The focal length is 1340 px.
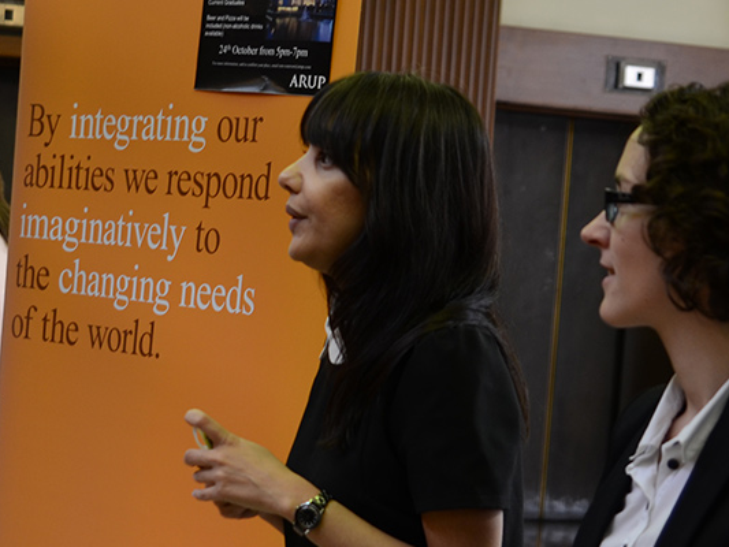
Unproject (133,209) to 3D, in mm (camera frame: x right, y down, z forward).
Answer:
(-404, -112, 2322)

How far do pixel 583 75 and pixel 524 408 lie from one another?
4.67m

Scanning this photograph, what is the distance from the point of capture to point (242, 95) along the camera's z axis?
2.20 metres

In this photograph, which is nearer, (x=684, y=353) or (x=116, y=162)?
(x=684, y=353)

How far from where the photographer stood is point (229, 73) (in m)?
2.22

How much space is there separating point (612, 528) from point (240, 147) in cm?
102

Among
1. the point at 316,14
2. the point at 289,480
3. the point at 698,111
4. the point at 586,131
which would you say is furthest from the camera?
the point at 586,131

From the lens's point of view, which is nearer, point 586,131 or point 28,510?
point 28,510

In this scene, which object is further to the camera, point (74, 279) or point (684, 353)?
point (74, 279)

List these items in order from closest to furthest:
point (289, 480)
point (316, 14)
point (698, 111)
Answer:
point (698, 111), point (289, 480), point (316, 14)

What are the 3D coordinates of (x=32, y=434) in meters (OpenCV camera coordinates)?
(-0.62, 0.30, 2.45)

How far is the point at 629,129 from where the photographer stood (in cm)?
652

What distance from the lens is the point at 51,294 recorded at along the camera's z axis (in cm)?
242

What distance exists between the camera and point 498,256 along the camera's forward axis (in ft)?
5.55

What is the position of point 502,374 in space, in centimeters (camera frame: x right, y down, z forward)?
(15, 11, 155)

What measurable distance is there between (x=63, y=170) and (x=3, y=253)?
0.36 metres

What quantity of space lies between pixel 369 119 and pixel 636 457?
518mm

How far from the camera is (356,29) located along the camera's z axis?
6.93 feet

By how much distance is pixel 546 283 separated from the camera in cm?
639

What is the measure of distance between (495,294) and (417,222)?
138 mm

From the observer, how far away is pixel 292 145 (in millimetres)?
2165

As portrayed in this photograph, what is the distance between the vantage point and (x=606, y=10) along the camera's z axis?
6269mm

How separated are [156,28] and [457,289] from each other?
919 mm
